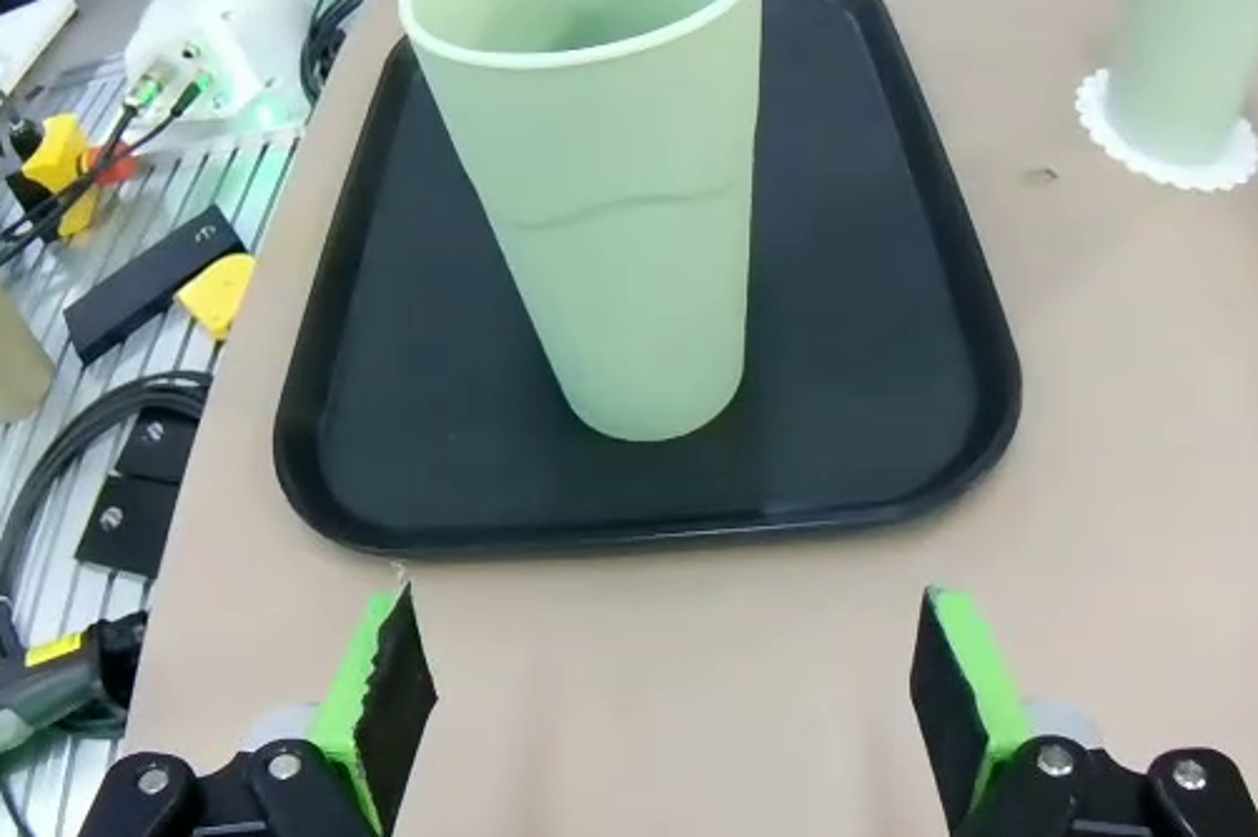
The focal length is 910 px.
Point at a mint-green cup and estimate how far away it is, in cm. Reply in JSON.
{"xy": [630, 73], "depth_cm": 18.2}
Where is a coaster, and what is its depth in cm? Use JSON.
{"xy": [1241, 156], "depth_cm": 36.3}
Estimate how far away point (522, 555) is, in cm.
28.8
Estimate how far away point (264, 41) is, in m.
0.682
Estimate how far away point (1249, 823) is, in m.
0.073
